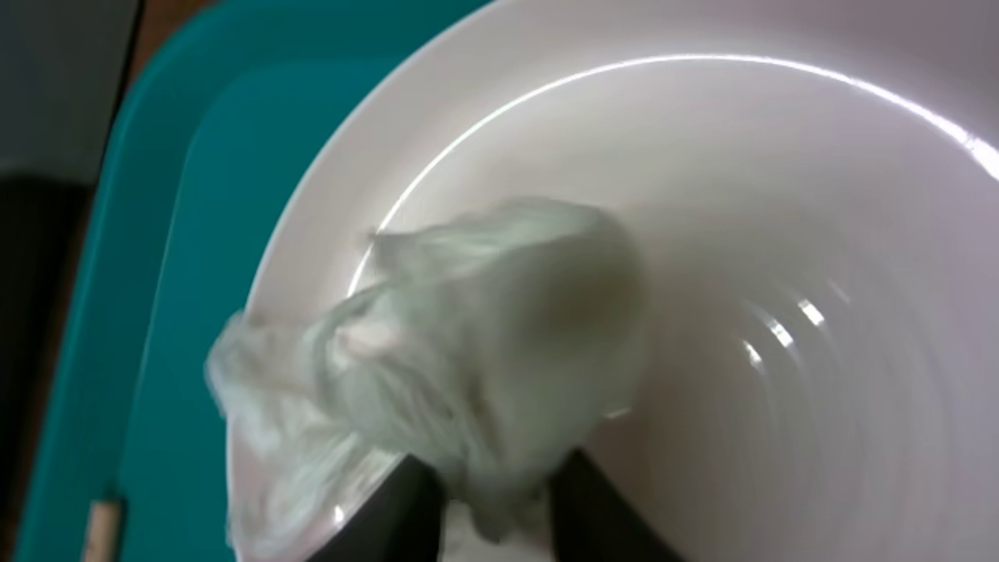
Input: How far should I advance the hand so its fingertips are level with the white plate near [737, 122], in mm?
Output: about 35 millimeters
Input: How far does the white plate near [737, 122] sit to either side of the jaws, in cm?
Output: right by 4.9 centimeters
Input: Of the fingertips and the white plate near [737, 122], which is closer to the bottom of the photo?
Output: the fingertips
